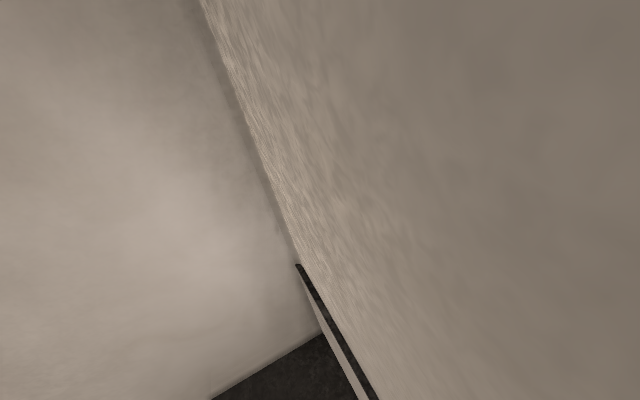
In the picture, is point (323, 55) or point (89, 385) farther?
point (89, 385)

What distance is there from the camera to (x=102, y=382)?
1316 mm

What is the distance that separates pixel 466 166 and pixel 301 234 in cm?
79.1

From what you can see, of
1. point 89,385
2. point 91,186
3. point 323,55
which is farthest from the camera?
point 89,385

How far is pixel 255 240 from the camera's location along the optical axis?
4.072ft

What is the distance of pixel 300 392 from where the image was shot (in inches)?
69.17

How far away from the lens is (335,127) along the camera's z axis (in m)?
0.295

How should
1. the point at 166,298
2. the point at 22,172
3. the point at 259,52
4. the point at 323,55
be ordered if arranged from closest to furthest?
the point at 323,55
the point at 259,52
the point at 22,172
the point at 166,298

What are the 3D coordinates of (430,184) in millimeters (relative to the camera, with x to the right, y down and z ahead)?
(69, -10, 194)

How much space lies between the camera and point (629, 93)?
8.6cm

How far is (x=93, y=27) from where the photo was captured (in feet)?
2.150

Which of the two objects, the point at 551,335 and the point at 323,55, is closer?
the point at 551,335

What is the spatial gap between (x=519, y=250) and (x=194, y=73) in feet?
2.758

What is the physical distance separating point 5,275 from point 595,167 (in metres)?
1.257

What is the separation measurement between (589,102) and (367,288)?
0.411 m

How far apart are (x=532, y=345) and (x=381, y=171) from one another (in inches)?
5.72

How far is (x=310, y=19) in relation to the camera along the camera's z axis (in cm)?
24.1

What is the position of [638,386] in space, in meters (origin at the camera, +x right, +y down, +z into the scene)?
(0.127, 0.075, 0.125)

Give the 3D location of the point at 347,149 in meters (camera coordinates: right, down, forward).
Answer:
(0.026, -0.047, 0.292)

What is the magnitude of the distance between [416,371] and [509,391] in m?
0.232

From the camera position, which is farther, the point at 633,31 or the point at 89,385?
the point at 89,385

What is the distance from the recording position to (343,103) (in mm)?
255

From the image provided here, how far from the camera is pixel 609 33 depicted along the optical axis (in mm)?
84
